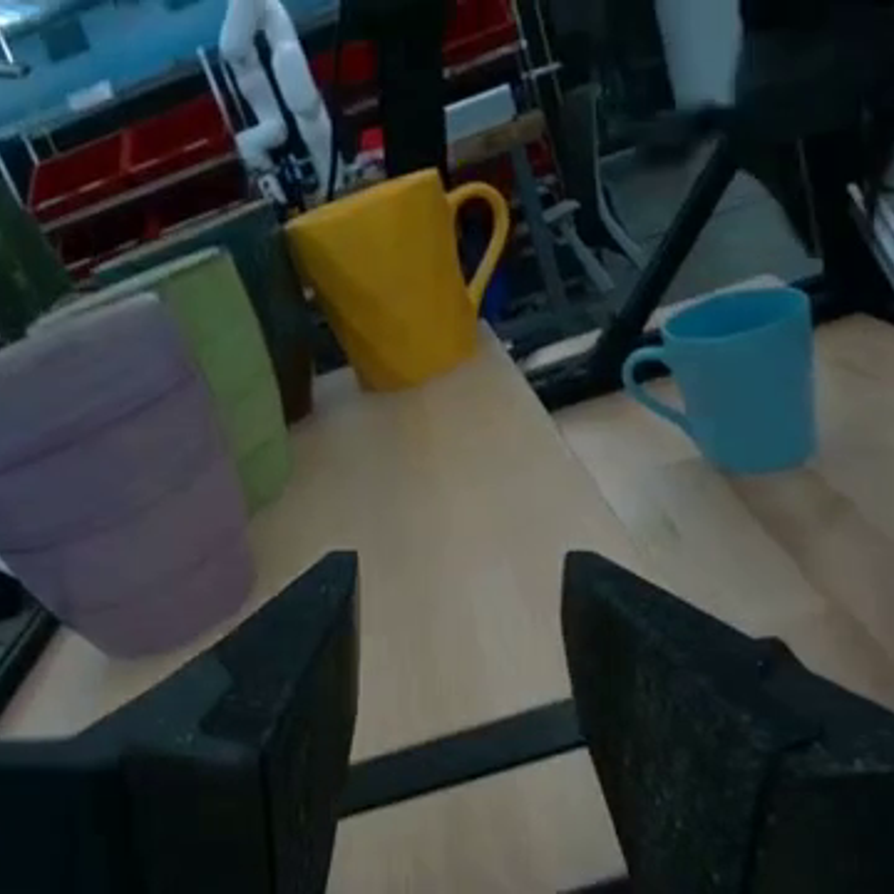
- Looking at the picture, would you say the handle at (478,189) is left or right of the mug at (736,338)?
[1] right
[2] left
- 2
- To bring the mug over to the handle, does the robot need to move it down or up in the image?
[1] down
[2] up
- 2
